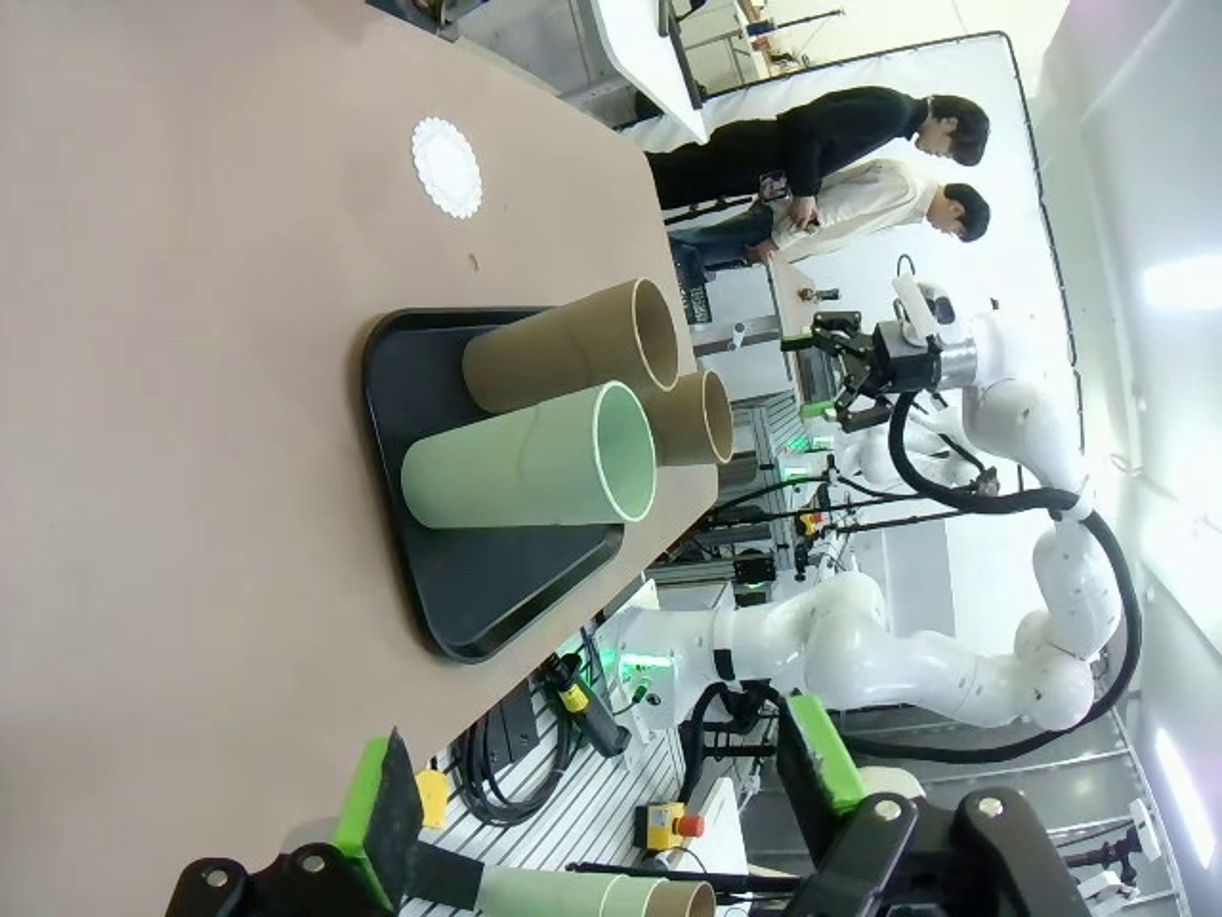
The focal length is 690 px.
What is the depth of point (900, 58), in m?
2.196
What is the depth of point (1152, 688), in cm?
270.4
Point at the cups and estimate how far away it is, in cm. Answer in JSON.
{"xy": [526, 461], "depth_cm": 40.7}
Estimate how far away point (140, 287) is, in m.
0.288
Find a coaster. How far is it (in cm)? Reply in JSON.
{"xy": [449, 167], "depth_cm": 54.7}
